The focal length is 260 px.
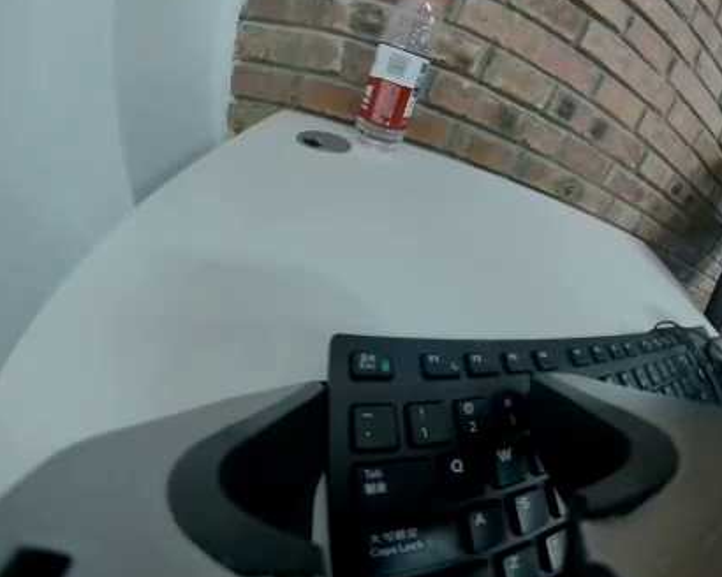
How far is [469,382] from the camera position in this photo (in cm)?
10.3

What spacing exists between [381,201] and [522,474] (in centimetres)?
21.9

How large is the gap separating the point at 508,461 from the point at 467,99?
16.14 inches

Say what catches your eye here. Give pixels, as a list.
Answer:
- keyboard (451, 512)

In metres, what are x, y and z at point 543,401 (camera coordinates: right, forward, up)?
(0.065, 0.082, -0.045)

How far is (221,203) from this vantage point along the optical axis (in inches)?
7.31

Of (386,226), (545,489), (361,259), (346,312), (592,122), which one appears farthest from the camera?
(592,122)

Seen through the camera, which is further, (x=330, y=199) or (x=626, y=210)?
(x=626, y=210)

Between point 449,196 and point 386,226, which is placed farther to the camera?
point 449,196

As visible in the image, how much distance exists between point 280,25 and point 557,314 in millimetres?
475

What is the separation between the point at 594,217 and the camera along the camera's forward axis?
38.7cm

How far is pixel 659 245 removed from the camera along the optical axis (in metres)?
0.40

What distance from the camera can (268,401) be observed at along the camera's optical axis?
0.09m

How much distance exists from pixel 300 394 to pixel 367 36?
1.316ft

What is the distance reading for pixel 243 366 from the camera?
119 mm

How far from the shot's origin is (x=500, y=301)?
6.97 inches

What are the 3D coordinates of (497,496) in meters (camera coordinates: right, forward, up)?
(0.047, 0.081, -0.082)

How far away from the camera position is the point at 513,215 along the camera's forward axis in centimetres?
28.0
